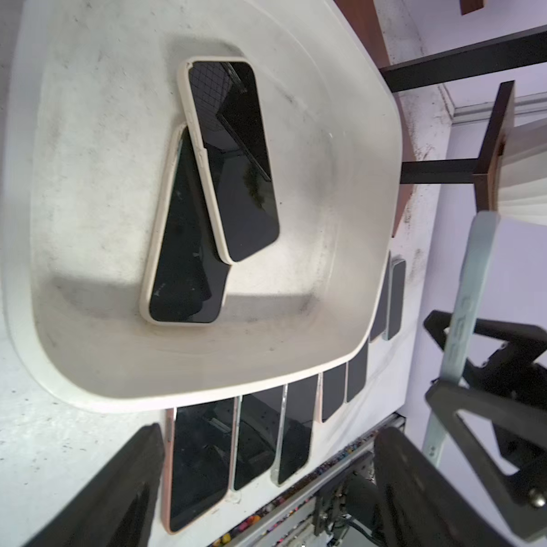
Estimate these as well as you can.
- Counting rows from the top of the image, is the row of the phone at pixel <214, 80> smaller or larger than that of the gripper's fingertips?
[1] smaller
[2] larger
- 1
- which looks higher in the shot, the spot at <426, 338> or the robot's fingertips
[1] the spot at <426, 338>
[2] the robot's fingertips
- 1
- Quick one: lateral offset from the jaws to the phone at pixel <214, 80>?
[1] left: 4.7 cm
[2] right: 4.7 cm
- 1
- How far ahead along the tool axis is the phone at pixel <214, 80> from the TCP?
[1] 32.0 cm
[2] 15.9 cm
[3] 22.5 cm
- 3
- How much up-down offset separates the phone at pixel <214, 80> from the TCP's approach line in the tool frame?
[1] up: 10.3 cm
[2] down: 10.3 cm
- 1
